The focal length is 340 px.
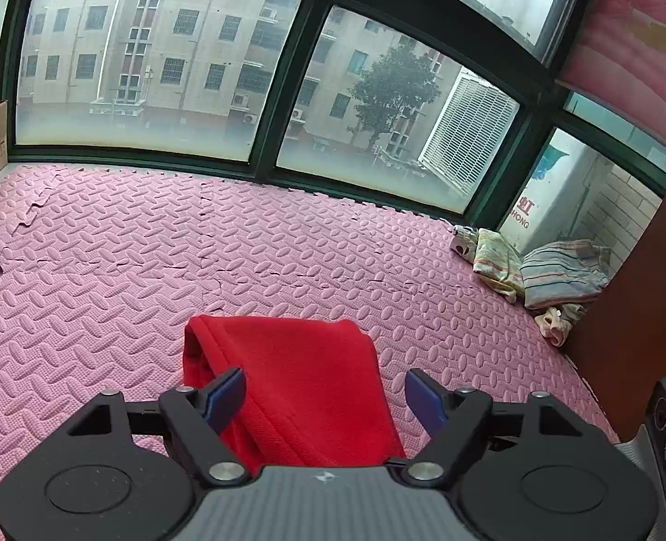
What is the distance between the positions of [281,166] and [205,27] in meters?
0.35

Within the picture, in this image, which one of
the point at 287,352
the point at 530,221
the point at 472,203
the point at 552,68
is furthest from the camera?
the point at 530,221

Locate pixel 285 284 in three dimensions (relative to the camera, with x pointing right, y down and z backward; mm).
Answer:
(-60, 17, -433)

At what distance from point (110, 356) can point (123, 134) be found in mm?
522

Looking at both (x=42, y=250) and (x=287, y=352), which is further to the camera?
(x=42, y=250)

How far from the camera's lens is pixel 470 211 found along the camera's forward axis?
927mm

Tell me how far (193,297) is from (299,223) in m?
0.26

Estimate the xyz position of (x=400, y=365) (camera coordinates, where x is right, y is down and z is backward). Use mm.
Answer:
(80, 111, -384)

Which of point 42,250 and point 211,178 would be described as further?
point 211,178

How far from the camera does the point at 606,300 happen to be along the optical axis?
1.552 feet

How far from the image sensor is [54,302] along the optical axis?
0.890 ft

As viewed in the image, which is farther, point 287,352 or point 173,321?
point 173,321

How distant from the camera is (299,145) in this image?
700 mm

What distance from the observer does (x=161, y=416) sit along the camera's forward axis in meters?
0.08

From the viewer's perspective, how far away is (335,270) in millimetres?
499

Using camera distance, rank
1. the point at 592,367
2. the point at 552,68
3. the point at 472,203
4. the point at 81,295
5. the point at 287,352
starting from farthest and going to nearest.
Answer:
1. the point at 472,203
2. the point at 552,68
3. the point at 592,367
4. the point at 81,295
5. the point at 287,352

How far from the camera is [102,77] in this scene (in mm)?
471

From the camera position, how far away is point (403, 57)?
24.56 inches

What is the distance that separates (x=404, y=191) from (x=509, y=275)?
13.68 inches

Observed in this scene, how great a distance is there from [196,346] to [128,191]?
36.0 cm

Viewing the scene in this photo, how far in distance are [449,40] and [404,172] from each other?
1.164ft

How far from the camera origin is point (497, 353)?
0.47 metres

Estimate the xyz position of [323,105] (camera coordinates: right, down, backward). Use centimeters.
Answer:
(-1.8, -34.9, -65.6)
